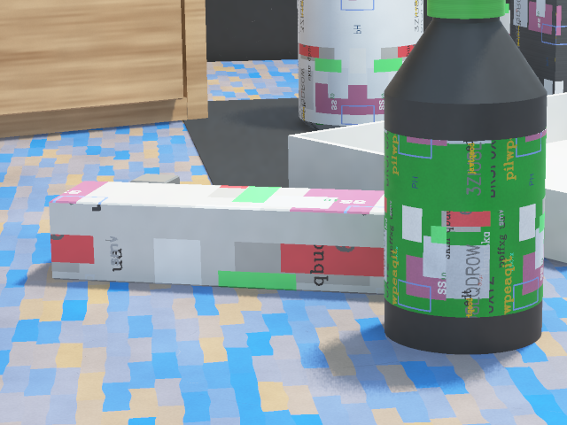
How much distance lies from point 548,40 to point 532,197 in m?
0.482

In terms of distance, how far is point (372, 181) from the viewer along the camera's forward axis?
845 millimetres

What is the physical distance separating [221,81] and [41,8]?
300 millimetres

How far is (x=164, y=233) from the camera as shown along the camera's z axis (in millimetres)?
718

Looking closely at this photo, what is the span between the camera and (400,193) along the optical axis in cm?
61.9

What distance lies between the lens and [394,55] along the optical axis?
107.6 centimetres

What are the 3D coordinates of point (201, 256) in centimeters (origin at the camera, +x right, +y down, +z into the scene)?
(-3.7, 2.0, 71.7)

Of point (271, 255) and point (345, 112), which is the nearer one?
point (271, 255)

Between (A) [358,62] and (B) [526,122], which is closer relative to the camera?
(B) [526,122]

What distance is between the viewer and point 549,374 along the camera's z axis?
1.948ft

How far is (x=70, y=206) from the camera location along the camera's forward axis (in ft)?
2.381

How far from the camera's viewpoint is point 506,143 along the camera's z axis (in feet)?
1.977

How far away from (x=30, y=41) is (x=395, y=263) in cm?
51.4

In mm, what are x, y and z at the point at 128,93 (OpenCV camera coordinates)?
(-108, -83, 1116)

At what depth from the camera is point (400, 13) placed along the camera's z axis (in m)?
1.073

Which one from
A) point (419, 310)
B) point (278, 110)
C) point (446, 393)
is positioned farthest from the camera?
point (278, 110)

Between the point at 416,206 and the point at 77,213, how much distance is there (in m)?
0.183
